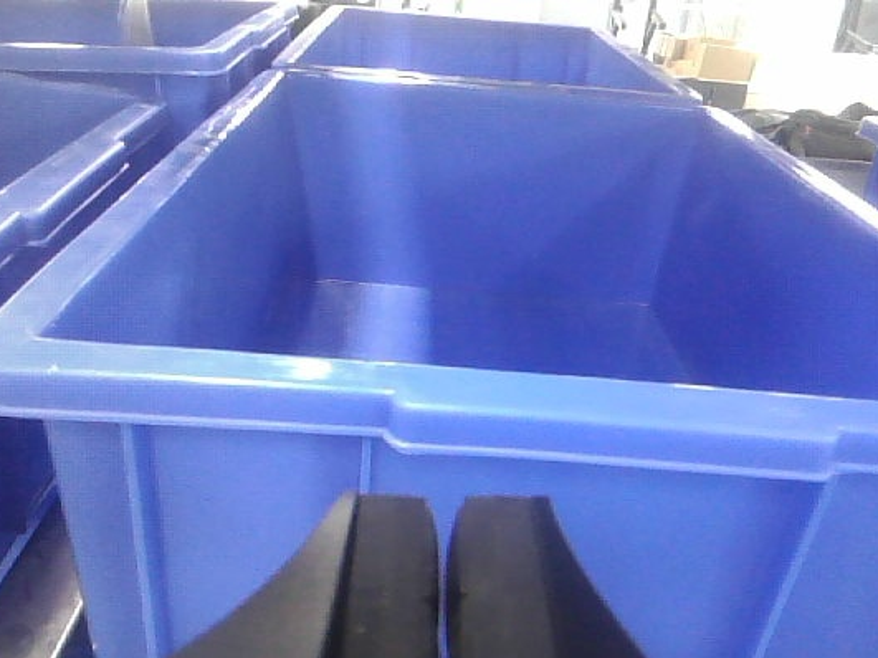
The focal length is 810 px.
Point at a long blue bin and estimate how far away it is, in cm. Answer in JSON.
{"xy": [465, 48], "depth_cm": 101.5}
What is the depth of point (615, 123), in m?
0.633
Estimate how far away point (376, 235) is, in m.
0.666
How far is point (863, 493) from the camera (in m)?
0.243
